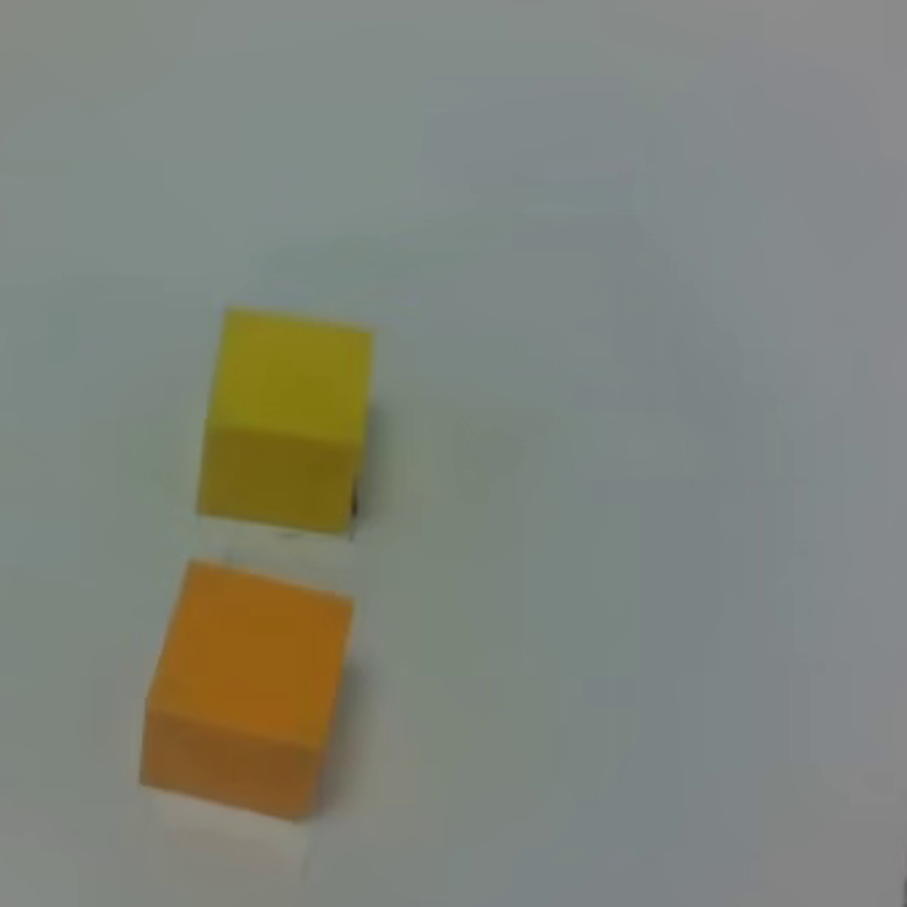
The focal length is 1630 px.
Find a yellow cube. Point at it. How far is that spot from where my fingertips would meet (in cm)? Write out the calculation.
Where the fingertips would meet: at (289, 871), depth: about 12.0 cm
Yellow cube: at (283, 417), depth: about 41.1 cm
Forward = object depth - fingertip depth = 41.1 - 12.0 = 29.1 cm
Right of the fingertips: about 0.4 cm
Down from the fingertips: about -4.2 cm
Straight-line distance = sqrt(forward^2 + right^2 + down^2) = sqrt(29.1^2 + 0.4^2 + (-4.2)^2) = 29.4 cm
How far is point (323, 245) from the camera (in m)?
0.506
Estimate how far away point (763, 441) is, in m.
0.474
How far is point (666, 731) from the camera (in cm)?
41.0
